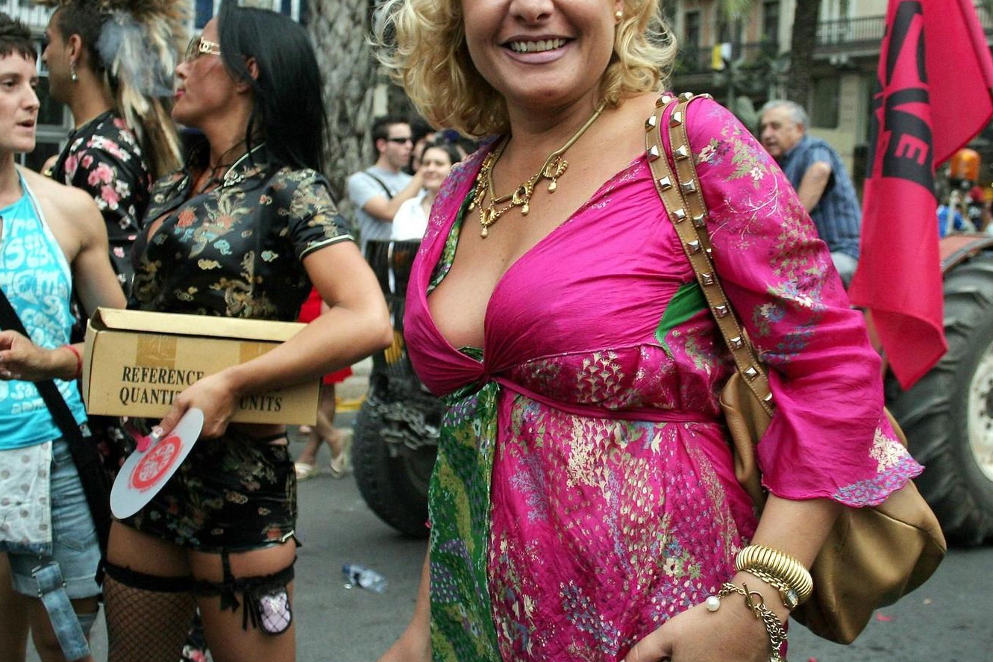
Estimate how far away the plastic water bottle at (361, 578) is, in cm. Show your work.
Edge pixels: (342, 574), (387, 582)
Physical span ≈ 18.6 cm
Apparent span = √((387 − 342)² + (582 − 574)²) = 46 px
Focal length ≈ 1210 px
Distance = focal length × physical span / apparent span = 1210 × 18.6 / 46 = 489.3 cm
